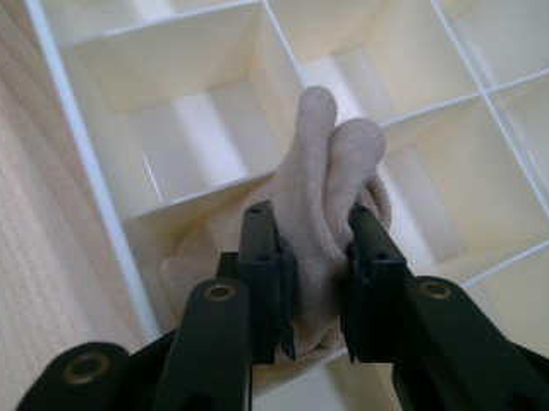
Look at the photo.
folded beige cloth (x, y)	[330, 161]
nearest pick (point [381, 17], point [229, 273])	Point [229, 273]
